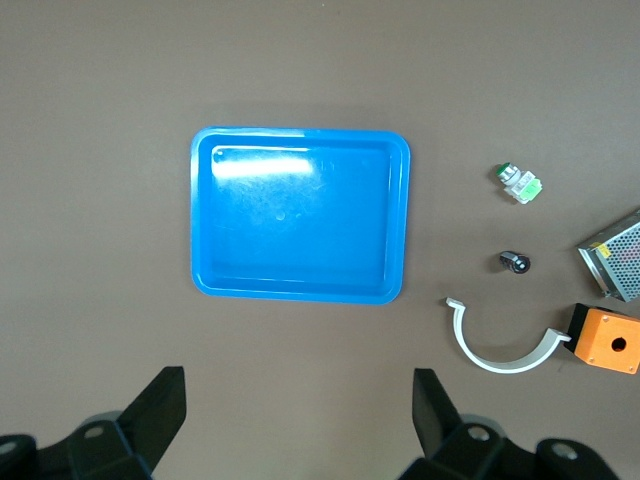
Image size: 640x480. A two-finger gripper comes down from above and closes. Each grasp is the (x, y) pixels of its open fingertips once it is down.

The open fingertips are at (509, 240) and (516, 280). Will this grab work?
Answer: Yes

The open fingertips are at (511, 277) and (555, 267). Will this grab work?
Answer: No

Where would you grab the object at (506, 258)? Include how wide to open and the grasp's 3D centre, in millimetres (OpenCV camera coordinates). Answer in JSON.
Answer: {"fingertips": [[506, 275], [519, 247]], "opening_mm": 47, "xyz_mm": [289, 26, 587]}

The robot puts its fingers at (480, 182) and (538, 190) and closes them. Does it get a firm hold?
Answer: No

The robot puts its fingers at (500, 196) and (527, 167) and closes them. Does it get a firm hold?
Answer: Yes

